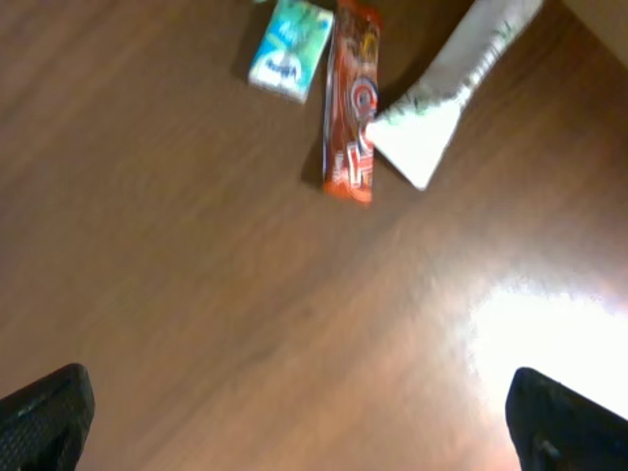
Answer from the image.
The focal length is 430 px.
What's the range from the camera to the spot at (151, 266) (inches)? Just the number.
14.8

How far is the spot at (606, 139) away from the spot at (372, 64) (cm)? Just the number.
24.1

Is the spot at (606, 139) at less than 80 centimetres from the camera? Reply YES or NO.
YES

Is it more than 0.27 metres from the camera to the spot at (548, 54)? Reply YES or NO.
YES

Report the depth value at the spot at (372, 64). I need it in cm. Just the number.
36.9

